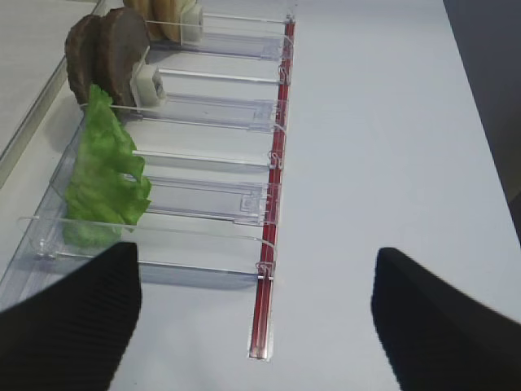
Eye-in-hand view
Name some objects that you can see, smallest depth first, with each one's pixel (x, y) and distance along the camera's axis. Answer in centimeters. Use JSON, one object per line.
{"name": "green lettuce leaf", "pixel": [107, 184], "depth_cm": 27.5}
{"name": "bread slice", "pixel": [81, 41], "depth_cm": 30.9}
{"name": "bread slice", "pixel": [124, 39], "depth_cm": 33.0}

